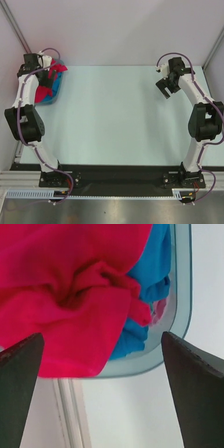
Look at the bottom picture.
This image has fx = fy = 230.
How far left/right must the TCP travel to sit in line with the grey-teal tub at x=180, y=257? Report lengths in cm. right 7.2 centimeters
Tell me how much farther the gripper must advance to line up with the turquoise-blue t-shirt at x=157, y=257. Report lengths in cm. 7.6 centimeters
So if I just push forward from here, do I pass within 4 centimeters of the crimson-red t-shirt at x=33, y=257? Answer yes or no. no
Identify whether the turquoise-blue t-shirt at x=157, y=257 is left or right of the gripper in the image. right
